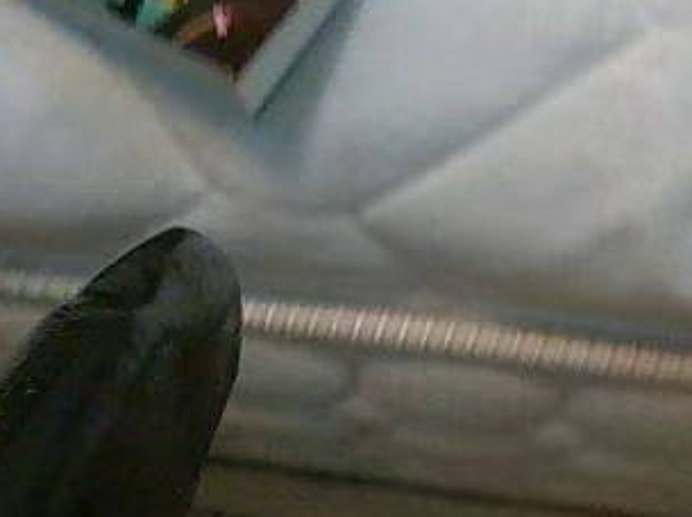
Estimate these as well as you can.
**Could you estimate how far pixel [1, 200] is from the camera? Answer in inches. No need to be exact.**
I'd estimate 10in.

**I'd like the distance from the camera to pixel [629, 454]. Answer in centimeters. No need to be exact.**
Approximately 34cm.

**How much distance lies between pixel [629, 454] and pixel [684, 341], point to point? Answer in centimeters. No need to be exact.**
That's roughly 11cm.

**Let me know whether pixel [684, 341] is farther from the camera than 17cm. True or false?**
true

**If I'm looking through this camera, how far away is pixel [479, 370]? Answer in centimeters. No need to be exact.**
Depth: 28cm.

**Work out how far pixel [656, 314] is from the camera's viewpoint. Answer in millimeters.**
I'd say 239mm.

